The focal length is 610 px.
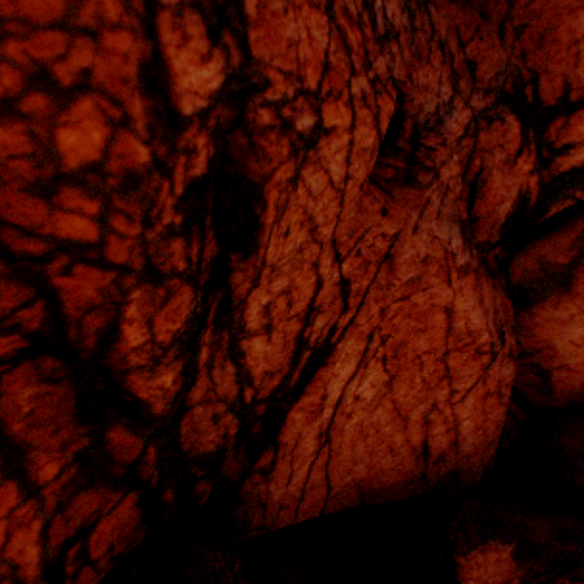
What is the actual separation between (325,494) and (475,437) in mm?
4584

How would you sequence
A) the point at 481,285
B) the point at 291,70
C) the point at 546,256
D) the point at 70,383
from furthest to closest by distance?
the point at 546,256, the point at 481,285, the point at 291,70, the point at 70,383

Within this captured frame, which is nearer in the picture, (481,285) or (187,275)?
(187,275)

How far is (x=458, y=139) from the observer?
45.8 feet

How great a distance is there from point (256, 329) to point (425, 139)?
20.0 ft

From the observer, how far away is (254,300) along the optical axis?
963cm

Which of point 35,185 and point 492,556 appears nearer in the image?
point 35,185

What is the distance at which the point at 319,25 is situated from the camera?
27.4ft

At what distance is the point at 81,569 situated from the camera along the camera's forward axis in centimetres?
875

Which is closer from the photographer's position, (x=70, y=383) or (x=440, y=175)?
(x=70, y=383)

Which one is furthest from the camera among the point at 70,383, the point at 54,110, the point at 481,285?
the point at 481,285

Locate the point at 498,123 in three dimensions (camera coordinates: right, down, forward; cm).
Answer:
(508, -403, 1507)

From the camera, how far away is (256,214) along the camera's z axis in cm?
862

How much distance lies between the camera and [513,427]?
19.0 meters

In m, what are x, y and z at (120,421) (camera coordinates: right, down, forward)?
(-2.25, 1.75, 8.19)

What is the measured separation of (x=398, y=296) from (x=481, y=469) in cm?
688

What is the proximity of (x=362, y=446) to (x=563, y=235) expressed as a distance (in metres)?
9.63

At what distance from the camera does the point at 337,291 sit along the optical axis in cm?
1138

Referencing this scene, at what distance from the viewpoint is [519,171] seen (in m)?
15.5

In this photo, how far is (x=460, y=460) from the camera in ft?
51.3

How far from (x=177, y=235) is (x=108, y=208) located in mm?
965

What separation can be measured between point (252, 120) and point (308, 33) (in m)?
1.43

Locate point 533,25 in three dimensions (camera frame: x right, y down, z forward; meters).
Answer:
(5.86, -6.34, 15.05)
